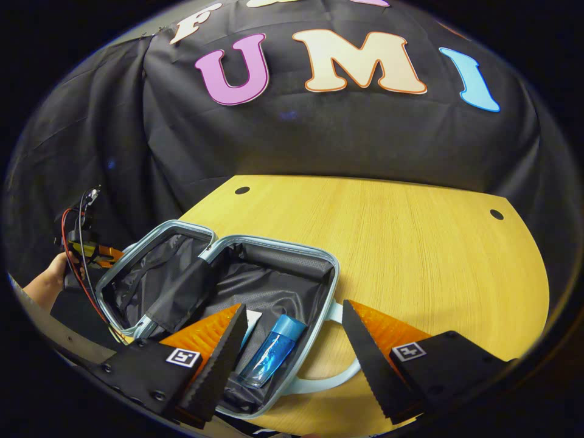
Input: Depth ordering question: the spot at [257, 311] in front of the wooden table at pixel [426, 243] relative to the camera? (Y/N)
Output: Y
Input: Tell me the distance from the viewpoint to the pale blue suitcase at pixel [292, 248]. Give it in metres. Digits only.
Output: 0.325
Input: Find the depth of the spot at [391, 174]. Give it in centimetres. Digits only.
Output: 56.6
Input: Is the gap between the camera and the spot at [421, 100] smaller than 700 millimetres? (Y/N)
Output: Y
